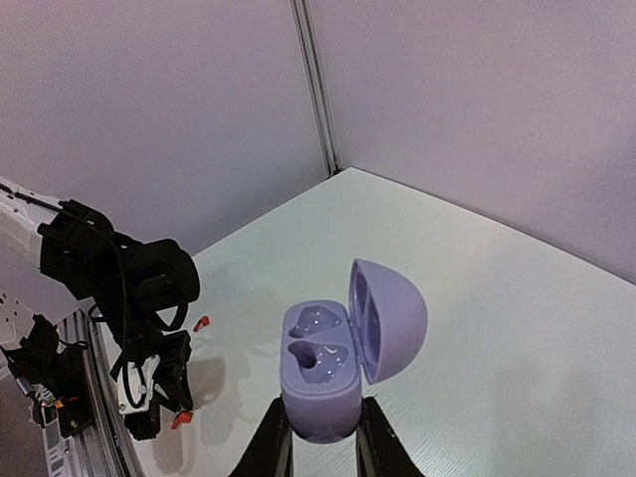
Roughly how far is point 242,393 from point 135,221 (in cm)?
44.1

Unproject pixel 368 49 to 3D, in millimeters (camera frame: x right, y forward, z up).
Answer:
(99, 612, 382)

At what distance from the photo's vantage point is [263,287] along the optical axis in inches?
22.35

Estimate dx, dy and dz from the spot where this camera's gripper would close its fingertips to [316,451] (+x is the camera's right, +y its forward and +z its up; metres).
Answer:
(-0.005, 0.235, -0.187)

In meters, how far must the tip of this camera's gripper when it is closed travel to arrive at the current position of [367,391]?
0.324

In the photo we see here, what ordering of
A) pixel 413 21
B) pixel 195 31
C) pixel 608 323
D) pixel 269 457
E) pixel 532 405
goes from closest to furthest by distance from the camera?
pixel 269 457 → pixel 532 405 → pixel 608 323 → pixel 413 21 → pixel 195 31

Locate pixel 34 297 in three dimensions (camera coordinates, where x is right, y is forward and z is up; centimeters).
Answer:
(-60.7, 53.6, -12.8)

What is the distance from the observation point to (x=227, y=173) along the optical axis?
2.444ft

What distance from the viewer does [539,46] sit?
357 millimetres

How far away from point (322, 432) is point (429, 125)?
626mm

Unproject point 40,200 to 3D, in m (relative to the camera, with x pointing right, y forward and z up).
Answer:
(-0.294, 0.271, 0.039)

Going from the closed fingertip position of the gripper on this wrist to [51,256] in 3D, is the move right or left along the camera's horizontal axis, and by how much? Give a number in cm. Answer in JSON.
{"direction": "left", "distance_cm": 26.8}

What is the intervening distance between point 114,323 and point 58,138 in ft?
1.334

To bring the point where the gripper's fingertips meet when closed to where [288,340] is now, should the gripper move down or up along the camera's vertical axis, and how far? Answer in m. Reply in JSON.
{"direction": "up", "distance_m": 0.024}

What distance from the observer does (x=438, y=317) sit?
1.466 ft

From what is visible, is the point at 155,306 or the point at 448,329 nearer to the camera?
the point at 155,306

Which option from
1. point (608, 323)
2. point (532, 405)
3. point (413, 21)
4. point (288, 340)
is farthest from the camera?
point (413, 21)

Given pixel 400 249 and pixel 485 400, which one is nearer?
pixel 485 400

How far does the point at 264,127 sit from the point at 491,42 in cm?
52.4

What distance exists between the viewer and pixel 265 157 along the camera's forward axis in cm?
79.4

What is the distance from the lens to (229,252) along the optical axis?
67.3 centimetres

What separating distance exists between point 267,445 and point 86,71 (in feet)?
2.214

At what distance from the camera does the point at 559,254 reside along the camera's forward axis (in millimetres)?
476

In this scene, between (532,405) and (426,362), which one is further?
(426,362)

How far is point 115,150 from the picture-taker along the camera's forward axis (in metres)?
0.564

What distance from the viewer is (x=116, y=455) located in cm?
34.0

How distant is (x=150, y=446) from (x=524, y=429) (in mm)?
460
